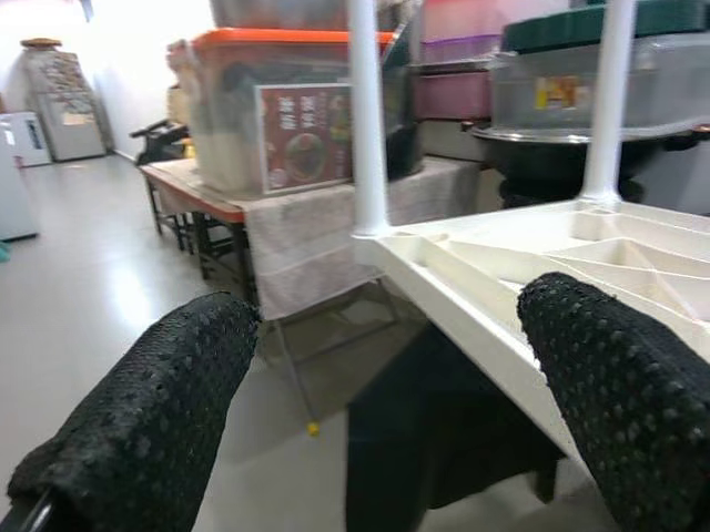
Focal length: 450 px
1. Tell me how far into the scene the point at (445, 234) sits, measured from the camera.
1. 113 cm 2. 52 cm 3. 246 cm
2.
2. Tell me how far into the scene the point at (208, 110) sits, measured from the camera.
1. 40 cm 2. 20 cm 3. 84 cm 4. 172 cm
3.
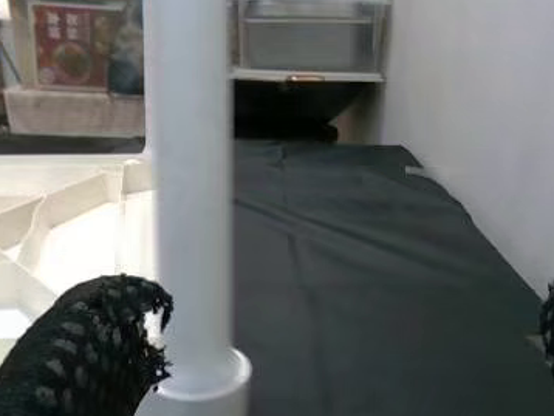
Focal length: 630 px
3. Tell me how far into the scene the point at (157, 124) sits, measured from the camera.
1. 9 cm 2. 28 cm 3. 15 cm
2.
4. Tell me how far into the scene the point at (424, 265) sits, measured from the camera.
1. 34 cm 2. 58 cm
2.
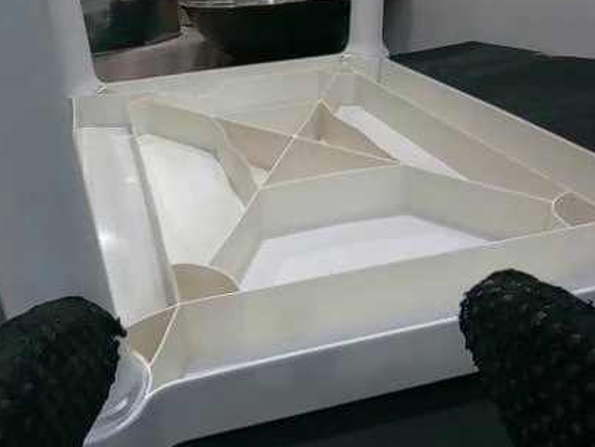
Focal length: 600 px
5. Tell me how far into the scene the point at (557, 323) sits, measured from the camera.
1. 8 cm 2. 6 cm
1.
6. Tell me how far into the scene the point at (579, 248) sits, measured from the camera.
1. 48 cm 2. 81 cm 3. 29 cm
3.
